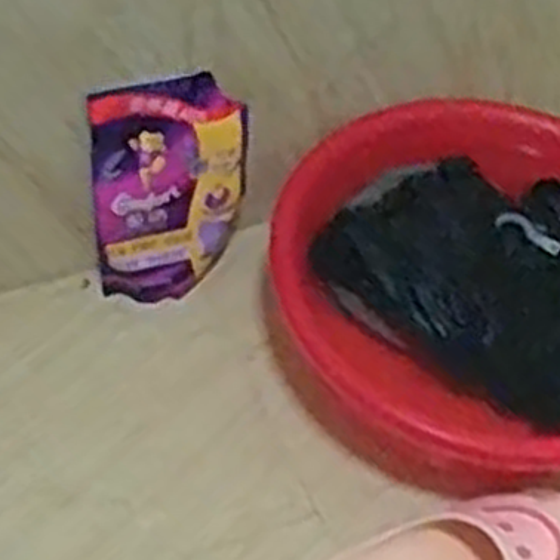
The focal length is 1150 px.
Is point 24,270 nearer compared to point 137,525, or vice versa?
point 137,525

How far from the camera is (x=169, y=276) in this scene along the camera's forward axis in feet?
3.279

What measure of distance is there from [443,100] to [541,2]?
116 mm

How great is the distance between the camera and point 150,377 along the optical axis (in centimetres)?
95.7

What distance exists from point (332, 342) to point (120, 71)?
282 millimetres

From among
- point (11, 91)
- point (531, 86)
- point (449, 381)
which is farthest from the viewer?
point (531, 86)

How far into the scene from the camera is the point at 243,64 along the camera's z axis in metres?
0.906

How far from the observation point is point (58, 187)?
3.042ft

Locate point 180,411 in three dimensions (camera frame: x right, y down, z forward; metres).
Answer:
(-0.082, 0.107, 0.944)

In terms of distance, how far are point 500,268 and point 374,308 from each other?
11.2cm

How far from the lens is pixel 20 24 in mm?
801

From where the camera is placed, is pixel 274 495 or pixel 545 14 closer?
pixel 274 495

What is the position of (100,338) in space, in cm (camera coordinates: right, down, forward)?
(-15.1, 4.9, 97.1)

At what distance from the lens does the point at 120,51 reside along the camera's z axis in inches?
33.48

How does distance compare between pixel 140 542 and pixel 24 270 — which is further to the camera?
pixel 24 270

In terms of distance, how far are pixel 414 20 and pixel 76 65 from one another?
11.09 inches

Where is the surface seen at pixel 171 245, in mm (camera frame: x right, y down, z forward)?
(-93, -30, 981)

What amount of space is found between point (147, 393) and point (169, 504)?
0.322 ft

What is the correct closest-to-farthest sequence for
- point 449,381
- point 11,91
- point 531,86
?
point 11,91
point 449,381
point 531,86

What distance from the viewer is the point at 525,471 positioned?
0.902 metres

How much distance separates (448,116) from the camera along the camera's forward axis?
1.009 metres

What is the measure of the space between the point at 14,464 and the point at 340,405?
10.39 inches

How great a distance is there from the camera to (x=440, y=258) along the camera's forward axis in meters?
0.972
